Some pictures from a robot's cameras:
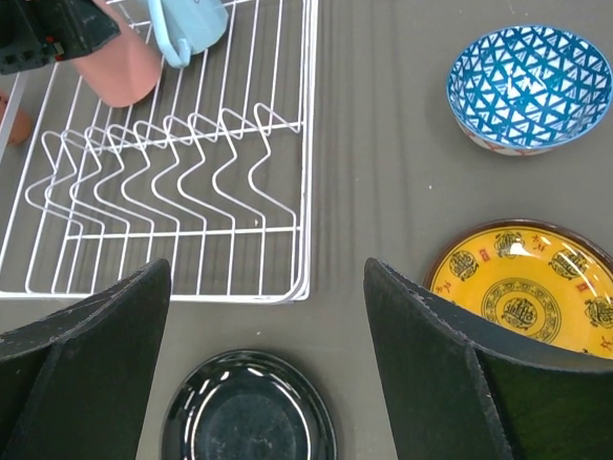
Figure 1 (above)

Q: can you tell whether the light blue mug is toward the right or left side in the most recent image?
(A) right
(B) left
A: (B) left
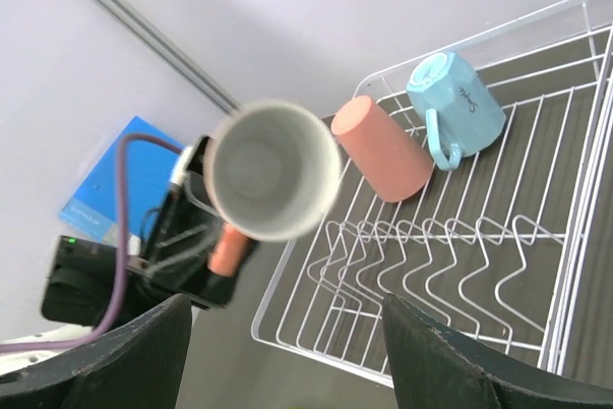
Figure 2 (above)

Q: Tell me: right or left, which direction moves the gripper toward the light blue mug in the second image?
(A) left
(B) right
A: (B) right
